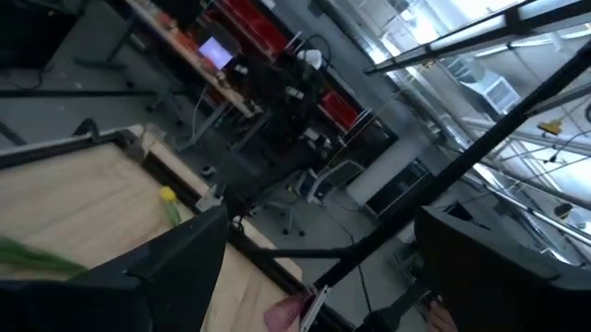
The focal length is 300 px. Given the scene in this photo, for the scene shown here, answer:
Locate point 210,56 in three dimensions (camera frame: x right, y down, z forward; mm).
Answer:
(-885, -1136, 3018)

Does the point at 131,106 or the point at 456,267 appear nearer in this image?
the point at 456,267

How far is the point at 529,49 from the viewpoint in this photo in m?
3.086

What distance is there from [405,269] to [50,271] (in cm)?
523.6

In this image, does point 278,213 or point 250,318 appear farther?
point 278,213

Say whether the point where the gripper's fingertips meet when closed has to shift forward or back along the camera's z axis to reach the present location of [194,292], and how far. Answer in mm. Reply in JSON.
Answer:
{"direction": "back", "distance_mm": 30}

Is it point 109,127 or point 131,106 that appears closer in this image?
point 109,127

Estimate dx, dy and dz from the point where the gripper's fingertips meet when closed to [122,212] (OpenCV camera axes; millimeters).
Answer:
(-395, 78, 542)

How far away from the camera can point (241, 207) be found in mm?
851

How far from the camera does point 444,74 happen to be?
417.8 cm

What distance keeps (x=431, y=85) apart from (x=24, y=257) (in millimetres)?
4743

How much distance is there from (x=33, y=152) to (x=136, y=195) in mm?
214

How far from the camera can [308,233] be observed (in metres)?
3.789

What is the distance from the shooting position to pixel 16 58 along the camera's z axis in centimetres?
196.7

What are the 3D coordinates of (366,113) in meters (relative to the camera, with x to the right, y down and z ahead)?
(1.050, -0.838, 4.568)

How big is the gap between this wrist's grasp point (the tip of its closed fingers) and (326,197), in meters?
3.480

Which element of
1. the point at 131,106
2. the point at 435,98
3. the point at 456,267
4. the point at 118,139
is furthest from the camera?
the point at 435,98

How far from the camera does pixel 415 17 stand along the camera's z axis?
352.3 cm

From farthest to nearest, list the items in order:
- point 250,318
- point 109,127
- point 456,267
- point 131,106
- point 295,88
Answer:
point 131,106
point 109,127
point 250,318
point 295,88
point 456,267

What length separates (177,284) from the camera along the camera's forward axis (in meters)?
0.070

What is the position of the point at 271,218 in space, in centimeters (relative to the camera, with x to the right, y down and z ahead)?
(-28.5, 55.3, 334.7)

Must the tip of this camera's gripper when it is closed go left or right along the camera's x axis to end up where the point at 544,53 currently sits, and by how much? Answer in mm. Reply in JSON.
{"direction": "right", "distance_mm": 2466}

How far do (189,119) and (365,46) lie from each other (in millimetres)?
2827

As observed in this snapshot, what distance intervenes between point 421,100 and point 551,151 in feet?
5.880

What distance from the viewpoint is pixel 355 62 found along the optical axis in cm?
459.2

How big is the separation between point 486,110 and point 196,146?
362.7 cm

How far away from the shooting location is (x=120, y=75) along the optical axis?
3.079 metres
